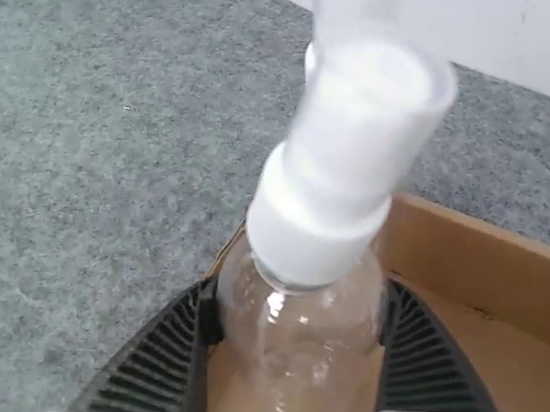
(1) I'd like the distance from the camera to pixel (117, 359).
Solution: I'd say 0.092 m.
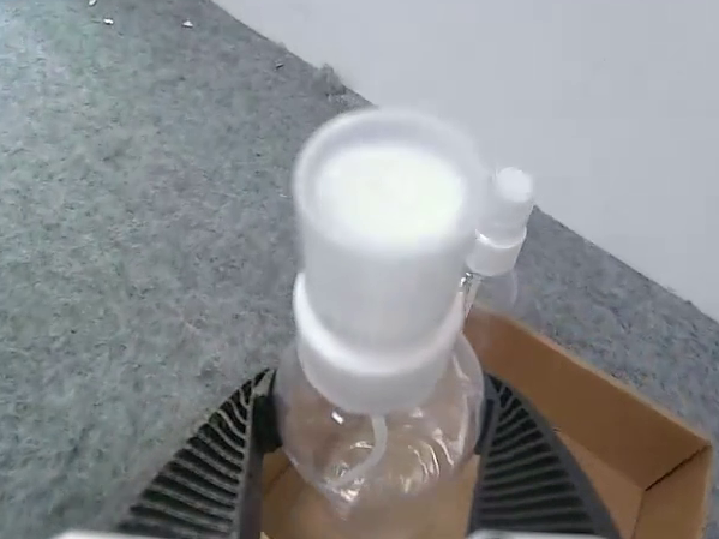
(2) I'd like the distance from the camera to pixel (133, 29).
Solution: I'd say 0.579 m.
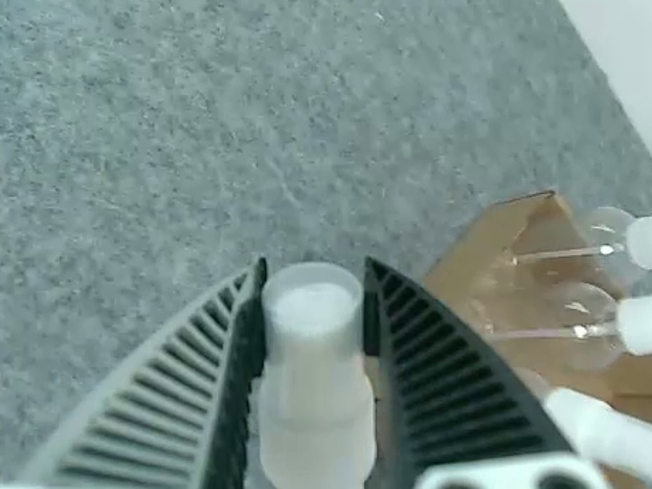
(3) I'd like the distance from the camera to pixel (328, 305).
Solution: I'd say 0.121 m.
